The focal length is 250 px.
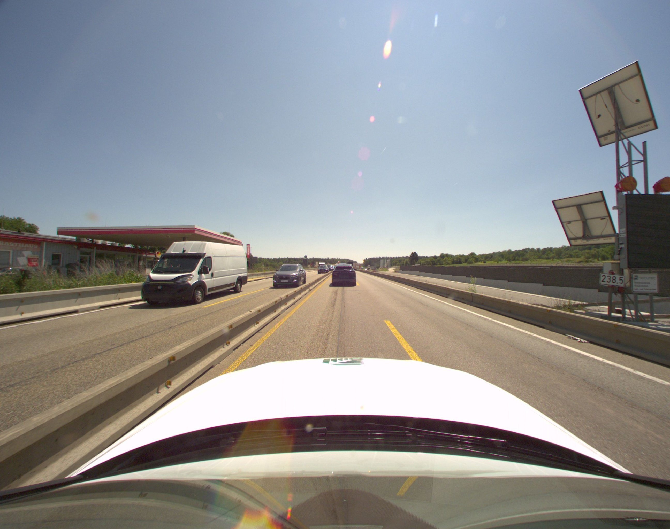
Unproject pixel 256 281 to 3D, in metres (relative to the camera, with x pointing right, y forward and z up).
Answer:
(-8.03, 24.07, -1.79)

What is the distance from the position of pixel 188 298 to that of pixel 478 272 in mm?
74478

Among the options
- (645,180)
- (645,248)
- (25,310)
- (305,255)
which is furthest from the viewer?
(305,255)

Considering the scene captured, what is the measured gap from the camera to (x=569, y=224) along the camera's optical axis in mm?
7583

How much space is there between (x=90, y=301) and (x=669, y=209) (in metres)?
16.9

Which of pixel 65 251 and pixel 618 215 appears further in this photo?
pixel 65 251

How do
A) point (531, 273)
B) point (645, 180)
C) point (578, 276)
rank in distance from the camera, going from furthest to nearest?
1. point (531, 273)
2. point (578, 276)
3. point (645, 180)

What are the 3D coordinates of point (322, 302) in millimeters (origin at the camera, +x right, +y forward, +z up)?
(-674, 10122, -1572)

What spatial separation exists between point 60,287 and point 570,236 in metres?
16.6

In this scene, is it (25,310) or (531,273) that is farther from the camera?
(531,273)

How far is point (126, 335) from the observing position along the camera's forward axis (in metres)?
5.63

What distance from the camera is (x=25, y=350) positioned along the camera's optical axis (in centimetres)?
471

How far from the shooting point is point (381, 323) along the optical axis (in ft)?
21.3

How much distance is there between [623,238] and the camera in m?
5.65

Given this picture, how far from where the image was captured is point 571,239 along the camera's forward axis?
778cm

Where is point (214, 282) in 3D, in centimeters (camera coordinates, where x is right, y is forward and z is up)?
(-578, 1153, -87)

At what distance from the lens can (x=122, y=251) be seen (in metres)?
34.0

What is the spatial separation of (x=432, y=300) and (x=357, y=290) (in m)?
5.06

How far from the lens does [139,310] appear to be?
8699 mm

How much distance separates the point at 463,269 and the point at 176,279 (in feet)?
269

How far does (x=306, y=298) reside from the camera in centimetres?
1164

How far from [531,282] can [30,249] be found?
7210 centimetres

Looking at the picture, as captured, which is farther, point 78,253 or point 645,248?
point 78,253
